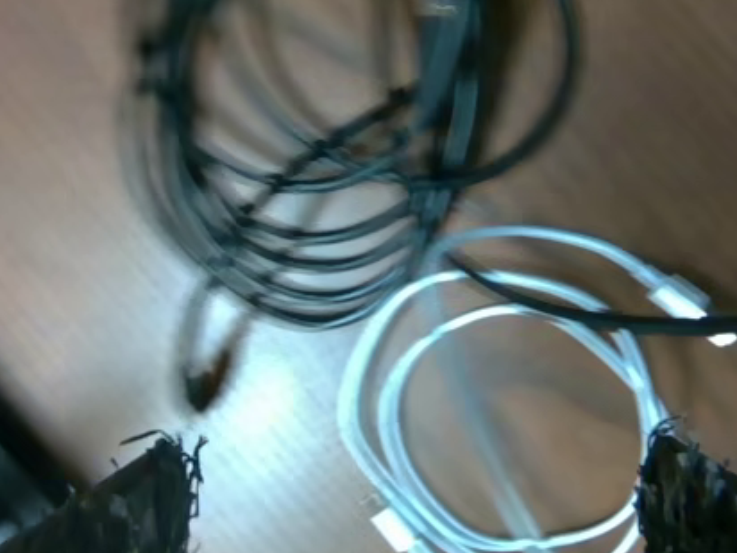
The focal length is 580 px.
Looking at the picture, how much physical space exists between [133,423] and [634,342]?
0.19 m

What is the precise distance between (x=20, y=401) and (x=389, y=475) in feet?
0.52

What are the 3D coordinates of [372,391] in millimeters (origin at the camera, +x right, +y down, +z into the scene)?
(2, 42, 212)

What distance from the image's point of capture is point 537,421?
19.9 cm

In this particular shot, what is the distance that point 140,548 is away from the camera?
0.09 metres

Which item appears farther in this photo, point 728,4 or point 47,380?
point 47,380

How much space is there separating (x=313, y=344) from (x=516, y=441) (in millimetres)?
81

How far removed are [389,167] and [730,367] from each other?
13.2 centimetres

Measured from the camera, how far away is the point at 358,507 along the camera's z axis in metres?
0.22

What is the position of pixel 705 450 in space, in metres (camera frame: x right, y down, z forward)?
(0.114, 0.058, 0.187)

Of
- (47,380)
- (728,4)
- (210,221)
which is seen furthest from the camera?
(47,380)

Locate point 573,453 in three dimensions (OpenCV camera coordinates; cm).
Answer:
(7.2, 6.2, 19.8)

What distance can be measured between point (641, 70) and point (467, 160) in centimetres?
6.1

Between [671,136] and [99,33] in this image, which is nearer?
[671,136]

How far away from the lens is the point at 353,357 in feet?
0.70

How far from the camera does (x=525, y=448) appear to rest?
0.20 metres

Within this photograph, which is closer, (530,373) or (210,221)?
(530,373)

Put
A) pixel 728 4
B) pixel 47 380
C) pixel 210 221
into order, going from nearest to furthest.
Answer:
pixel 728 4
pixel 210 221
pixel 47 380

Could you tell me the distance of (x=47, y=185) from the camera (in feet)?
0.77

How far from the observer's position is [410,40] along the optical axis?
19.4cm

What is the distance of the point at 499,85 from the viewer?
0.19 metres

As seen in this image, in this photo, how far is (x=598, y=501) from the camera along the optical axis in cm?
19.8

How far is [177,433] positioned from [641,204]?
0.628 ft
